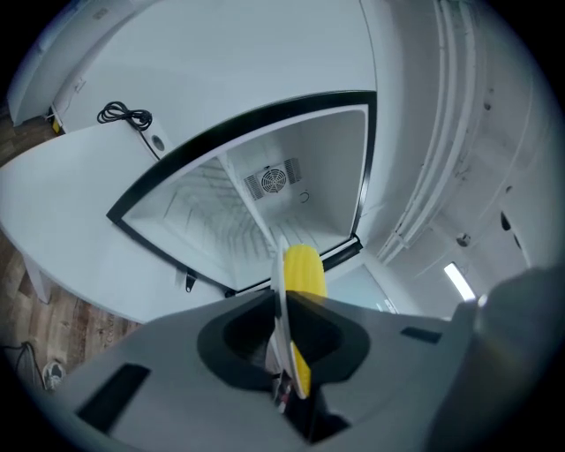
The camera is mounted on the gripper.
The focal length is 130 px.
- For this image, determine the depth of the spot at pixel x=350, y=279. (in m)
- 2.43 m
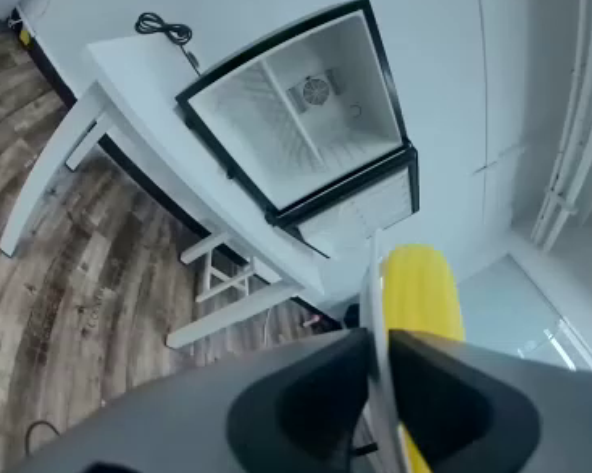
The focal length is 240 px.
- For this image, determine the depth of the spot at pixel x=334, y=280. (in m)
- 2.21 m
